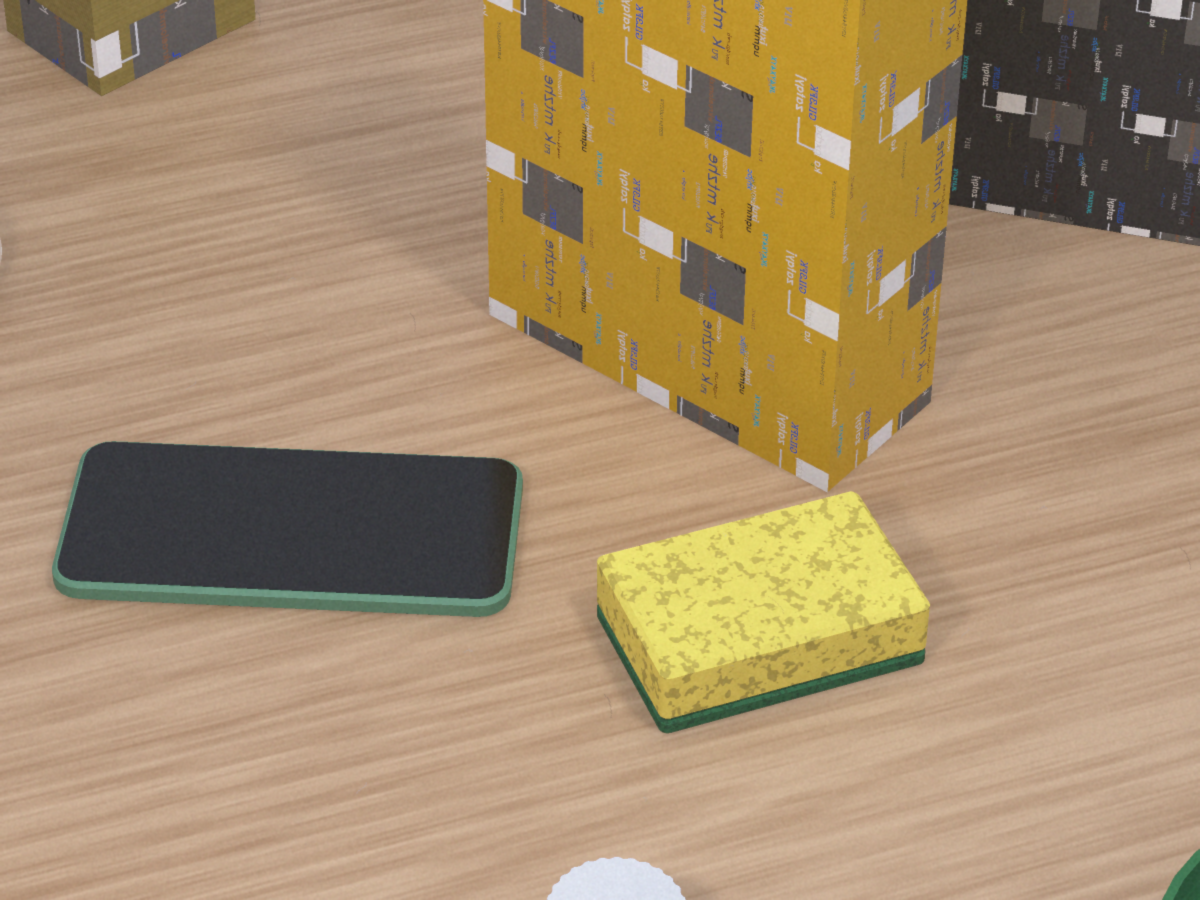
| the spot at pixel (x=245, y=235) to the phone near (x=291, y=529) dist | 0.18 m |
| straight-line distance the sponge near (x=761, y=611) to the spot at pixel (x=391, y=556) | 0.14 m |
| the phone near (x=291, y=529) depth from viewpoint | 1.20 m |
| the sponge near (x=761, y=611) z-depth | 1.14 m |
| depth margin the spot at pixel (x=473, y=68) over the spot at pixel (x=709, y=322) | 0.20 m |
